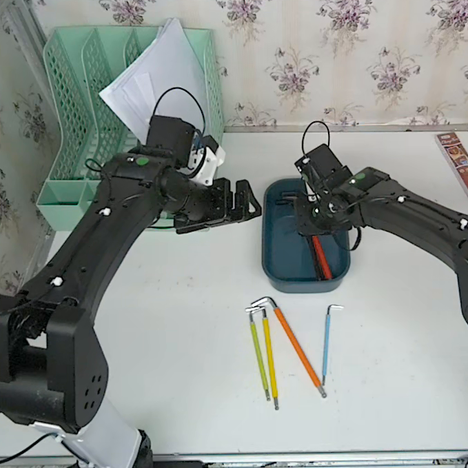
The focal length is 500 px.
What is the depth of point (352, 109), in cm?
124.5
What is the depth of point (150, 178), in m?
0.59
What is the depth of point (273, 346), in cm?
88.9
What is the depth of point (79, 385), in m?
0.45
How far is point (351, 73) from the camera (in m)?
1.17
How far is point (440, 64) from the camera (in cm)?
115.0
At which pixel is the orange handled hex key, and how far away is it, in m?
(280, 316), 0.922 m
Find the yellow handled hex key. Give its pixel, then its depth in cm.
(269, 345), 88.8 cm
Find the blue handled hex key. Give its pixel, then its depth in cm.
(327, 318), 92.5 cm
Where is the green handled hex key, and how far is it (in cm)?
(249, 312), 92.8 cm
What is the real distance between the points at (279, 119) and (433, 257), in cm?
69.8
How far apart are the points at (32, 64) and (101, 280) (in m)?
0.76
